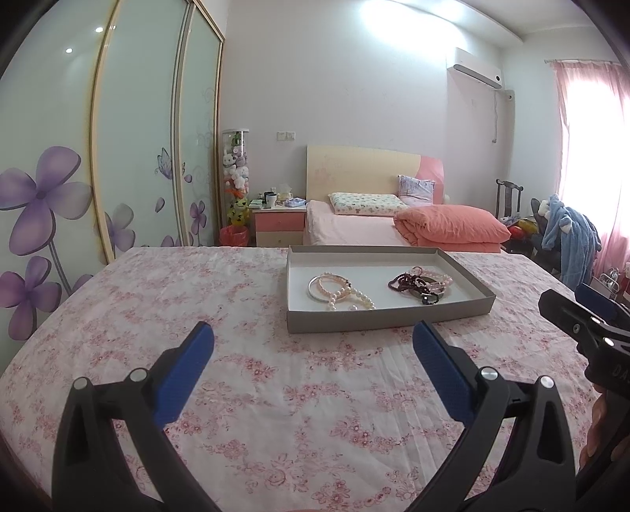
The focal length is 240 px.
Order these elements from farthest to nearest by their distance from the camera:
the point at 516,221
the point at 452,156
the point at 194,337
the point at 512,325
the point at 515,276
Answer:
the point at 452,156, the point at 516,221, the point at 515,276, the point at 512,325, the point at 194,337

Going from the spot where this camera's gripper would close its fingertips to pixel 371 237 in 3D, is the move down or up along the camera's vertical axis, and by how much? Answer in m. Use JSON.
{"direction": "up", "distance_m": 0.158}

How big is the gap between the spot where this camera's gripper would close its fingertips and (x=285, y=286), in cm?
26.6

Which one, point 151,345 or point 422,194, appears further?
point 422,194

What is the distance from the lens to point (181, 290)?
361mm

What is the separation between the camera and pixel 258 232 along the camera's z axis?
212.3 cm

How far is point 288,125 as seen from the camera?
208.8 centimetres

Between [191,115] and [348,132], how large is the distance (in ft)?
4.83

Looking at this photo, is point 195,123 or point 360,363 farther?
point 195,123

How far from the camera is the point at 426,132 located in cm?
218.1

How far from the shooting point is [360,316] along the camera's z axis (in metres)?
0.28

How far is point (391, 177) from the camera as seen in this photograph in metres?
2.28

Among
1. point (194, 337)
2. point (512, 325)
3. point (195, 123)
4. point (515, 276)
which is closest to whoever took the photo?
point (194, 337)

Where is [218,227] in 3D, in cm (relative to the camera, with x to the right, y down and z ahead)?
(-98.6, -30.3, 235.0)

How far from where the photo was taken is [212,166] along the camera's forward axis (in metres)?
2.04

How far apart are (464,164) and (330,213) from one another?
1.85 metres

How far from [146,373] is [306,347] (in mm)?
224

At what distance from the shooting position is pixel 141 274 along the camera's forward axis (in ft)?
1.30

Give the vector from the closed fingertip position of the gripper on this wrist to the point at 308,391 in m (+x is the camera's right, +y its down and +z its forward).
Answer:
(-0.006, 0.098, 0.081)

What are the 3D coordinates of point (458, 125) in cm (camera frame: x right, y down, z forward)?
(168.6, -153.3, 214.3)

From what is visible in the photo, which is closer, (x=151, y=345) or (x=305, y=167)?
(x=151, y=345)

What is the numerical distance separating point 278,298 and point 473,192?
120.60 inches

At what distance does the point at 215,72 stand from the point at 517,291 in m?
2.64

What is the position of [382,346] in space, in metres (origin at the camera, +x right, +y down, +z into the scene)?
(0.083, 0.109, 0.272)

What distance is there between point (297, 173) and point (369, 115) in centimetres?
96.0

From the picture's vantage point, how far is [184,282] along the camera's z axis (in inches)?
15.17

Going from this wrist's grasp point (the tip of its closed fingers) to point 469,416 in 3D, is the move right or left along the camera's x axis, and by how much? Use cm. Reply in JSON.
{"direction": "right", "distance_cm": 5.0}
